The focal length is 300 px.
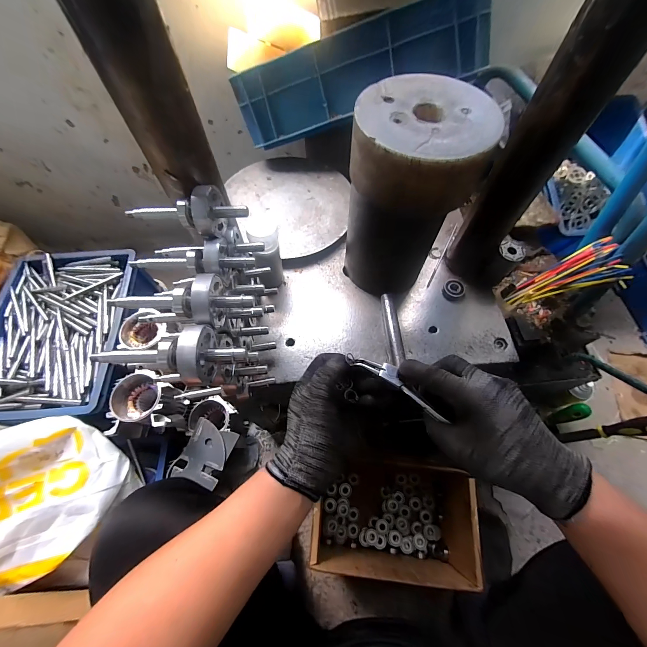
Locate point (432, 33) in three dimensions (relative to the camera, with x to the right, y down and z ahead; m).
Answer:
(0.173, -0.458, 0.471)

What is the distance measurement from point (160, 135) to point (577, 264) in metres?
0.59

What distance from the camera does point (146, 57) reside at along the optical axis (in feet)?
0.74

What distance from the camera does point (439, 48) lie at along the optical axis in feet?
1.58

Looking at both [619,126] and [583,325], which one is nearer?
[583,325]

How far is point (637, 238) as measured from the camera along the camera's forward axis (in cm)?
40.0

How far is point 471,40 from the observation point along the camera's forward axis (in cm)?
47.9

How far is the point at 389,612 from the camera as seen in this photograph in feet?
2.09

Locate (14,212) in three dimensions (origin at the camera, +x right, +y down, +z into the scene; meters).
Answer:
(-0.972, -0.350, 0.940)

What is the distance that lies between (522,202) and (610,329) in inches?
36.52

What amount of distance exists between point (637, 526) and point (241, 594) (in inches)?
13.30

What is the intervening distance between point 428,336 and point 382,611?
24.65 inches

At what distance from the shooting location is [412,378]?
12.39 inches

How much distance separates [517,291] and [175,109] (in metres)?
0.56

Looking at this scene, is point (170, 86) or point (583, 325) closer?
point (170, 86)

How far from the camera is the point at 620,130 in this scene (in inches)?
31.07

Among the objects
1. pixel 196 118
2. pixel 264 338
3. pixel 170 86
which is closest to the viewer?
pixel 170 86

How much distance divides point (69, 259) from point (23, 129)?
0.40 m

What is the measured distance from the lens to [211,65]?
28.59 inches

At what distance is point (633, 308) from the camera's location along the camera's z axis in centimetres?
99.6

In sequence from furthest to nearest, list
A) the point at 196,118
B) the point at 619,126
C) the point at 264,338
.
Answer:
1. the point at 619,126
2. the point at 264,338
3. the point at 196,118

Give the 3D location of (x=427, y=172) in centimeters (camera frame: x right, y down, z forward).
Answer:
(9.7, -14.1, 27.8)

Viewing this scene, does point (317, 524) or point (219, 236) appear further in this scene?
point (317, 524)
